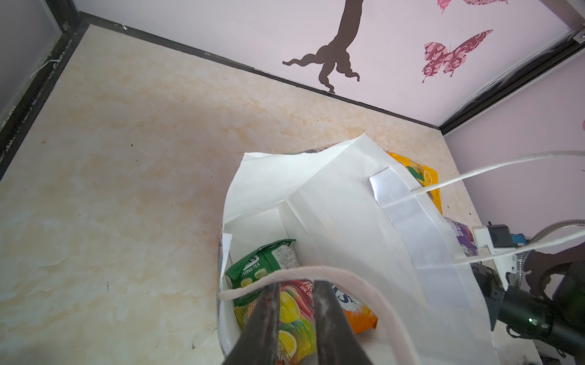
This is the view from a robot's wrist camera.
Quick check: fingertips to the green packet at (263, 262), along the approach axis, how far?
a: 29.6 centimetres
b: 16.5 centimetres
c: 9.2 centimetres
b
What lateral correction lines the TCP up with the green packet at (263, 262)?
a: left by 4.8 centimetres
b: right by 4.8 centimetres
a
